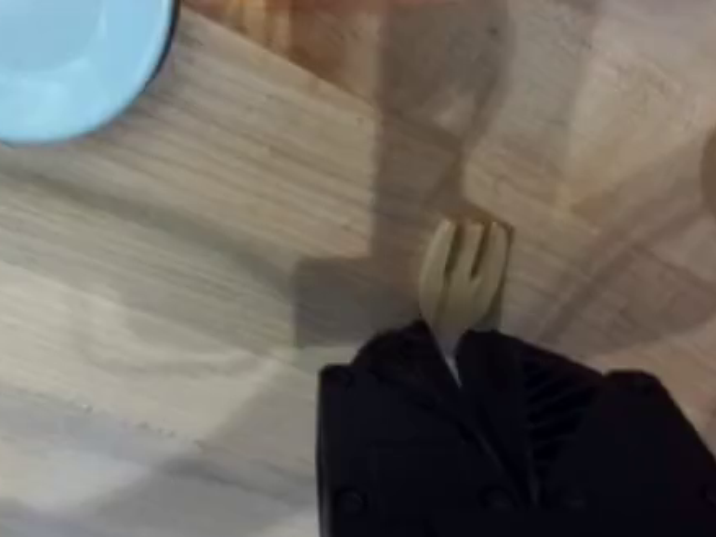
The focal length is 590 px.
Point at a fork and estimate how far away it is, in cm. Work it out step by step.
Location: (462, 281)
Endpoints: (420, 276), (502, 292)
Apparent span = √((502 - 420)² + (292 - 276)²) = 84 px
Real span ≈ 3.0 cm
Depth = focal length × real span / apparent span = 590 × 3.0 / 84 = 21.1 cm
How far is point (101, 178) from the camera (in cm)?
17.3
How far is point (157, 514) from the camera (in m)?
0.24
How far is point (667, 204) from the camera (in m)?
0.19
